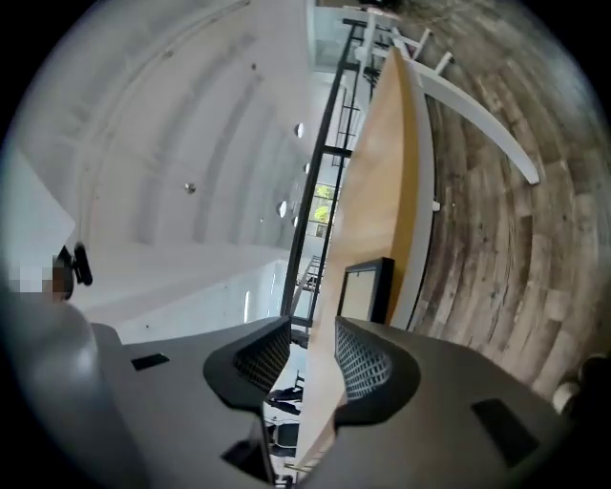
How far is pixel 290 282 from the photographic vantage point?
3.559ft

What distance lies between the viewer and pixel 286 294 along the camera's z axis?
109.1 cm

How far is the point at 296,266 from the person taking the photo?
109.1 cm

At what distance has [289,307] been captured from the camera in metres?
1.101
